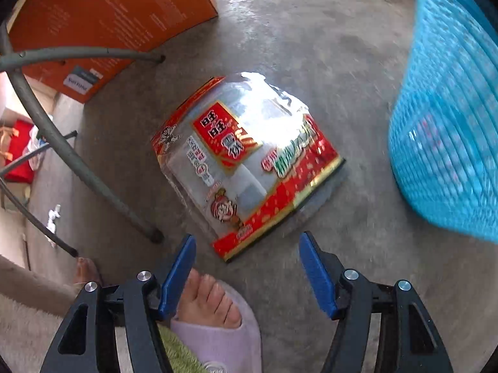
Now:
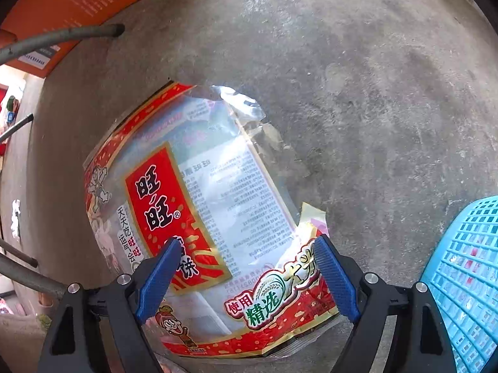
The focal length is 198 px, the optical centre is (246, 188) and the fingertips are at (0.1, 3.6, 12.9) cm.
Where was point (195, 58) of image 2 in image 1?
[222, 67]
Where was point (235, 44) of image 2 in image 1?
[242, 58]
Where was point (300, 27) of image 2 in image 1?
[275, 41]
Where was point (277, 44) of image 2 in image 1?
[264, 53]
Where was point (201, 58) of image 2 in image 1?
[225, 66]
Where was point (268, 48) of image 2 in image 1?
[260, 56]
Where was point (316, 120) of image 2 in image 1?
[290, 81]
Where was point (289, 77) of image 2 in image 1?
[273, 66]
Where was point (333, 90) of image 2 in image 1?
[297, 67]
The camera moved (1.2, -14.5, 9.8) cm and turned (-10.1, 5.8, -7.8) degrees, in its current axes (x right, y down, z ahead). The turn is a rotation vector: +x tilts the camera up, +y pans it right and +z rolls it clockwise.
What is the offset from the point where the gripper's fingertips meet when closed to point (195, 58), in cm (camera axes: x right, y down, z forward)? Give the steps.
In image 1: (222, 67)
Lens distortion: too large to triangulate
Estimated depth ≈ 16.4 cm
Right of the camera ≈ -5.1 cm
Down from the camera ≈ -13.2 cm
Offset = (right, down, depth) - fingertips = (-5.1, -13.2, 16.4) - (0.1, 3.6, 12.9) = (-5.2, -16.8, 3.5) cm
If I closed now, would that point be between the fingertips? no
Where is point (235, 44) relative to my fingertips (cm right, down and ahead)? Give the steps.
In image 1: (242, 58)
Lens distortion: too large to triangulate
Estimated depth ≈ 15.7 cm
Right of the camera ≈ -1.0 cm
Down from the camera ≈ -14.1 cm
Offset = (right, down, depth) - fingertips = (-1.0, -14.1, 15.7) - (0.1, 3.6, 12.9) = (-1.1, -17.7, 2.8) cm
If I closed now, would that point be between the fingertips? no
